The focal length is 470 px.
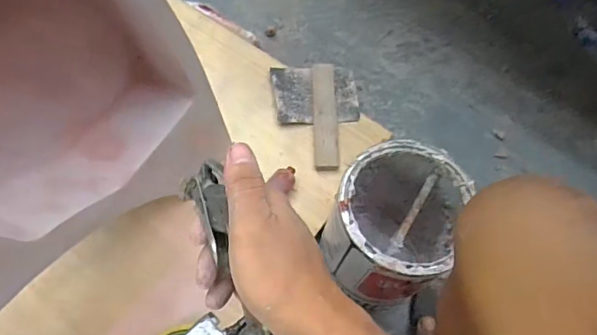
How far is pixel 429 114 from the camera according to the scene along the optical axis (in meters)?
0.873

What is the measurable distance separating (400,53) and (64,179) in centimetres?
66.6

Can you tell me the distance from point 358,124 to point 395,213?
6.45 inches

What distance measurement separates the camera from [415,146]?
0.586 m

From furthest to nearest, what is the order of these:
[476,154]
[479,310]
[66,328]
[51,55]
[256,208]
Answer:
[476,154]
[66,328]
[51,55]
[479,310]
[256,208]

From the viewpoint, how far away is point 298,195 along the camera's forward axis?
73.7cm

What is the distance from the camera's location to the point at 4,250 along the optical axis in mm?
397

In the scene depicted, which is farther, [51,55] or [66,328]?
[66,328]

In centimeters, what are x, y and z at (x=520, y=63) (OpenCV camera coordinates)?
(43.1, -20.3, 91.4)

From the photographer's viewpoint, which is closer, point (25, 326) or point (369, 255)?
point (369, 255)

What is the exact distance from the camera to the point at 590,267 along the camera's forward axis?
0.292 m

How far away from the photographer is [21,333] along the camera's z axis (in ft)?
2.146

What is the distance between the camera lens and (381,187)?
28.32 inches

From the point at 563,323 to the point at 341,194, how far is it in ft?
0.950

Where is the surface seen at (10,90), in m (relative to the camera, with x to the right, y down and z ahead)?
(-0.269, -0.072, 0.439)

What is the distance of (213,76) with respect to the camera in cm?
84.7

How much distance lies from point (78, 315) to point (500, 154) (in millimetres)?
719

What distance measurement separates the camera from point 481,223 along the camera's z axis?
0.332 meters

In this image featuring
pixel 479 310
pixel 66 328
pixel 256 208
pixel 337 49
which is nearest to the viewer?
pixel 256 208

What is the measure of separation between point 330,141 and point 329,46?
0.246 meters

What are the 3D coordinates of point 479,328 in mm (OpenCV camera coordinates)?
(122, 109, 317)

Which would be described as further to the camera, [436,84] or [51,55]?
[436,84]

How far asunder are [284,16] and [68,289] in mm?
629
